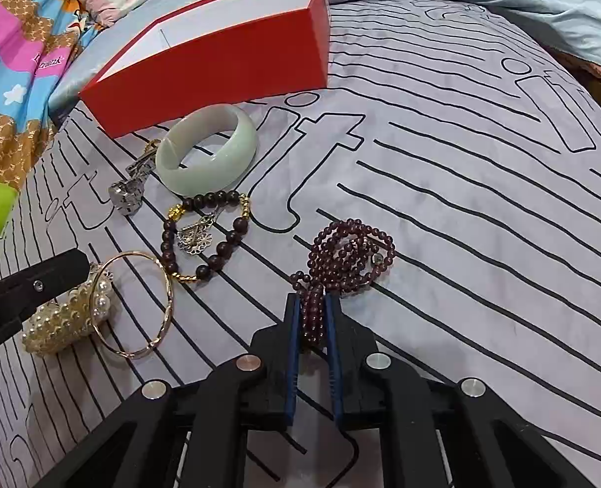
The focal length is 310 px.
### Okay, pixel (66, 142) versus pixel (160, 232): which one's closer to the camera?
pixel (160, 232)

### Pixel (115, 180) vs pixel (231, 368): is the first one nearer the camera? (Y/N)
N

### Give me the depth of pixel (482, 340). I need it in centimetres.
10.5cm

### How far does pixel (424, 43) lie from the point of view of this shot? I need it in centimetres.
21.2cm

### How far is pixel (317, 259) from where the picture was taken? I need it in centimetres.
13.8cm

